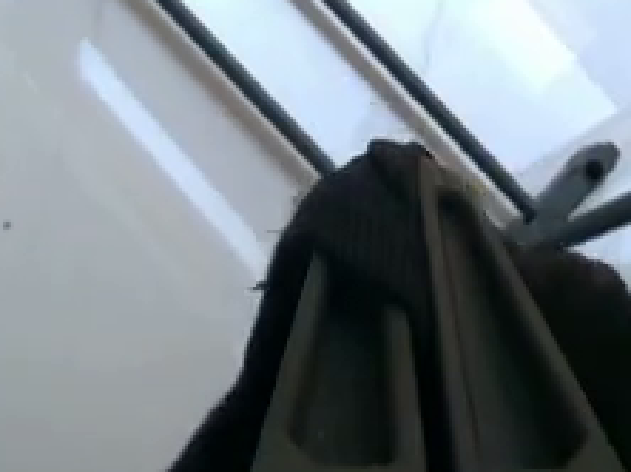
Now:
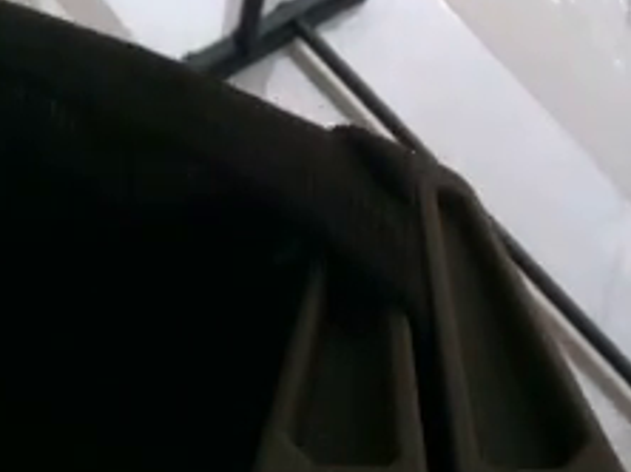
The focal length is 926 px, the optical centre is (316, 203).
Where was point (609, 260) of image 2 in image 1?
[431, 5]
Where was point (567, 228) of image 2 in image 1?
out of view
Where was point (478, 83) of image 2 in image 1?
out of view
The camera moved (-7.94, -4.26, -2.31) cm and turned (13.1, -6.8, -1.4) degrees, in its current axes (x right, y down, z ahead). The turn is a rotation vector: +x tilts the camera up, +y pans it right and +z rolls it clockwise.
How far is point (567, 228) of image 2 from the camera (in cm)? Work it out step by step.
In image 1: out of view, so can't triangulate
Depth by eye: about 103.5 cm
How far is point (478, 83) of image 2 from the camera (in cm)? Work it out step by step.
In image 1: out of view, so can't triangulate
Depth by eye: about 109.1 cm
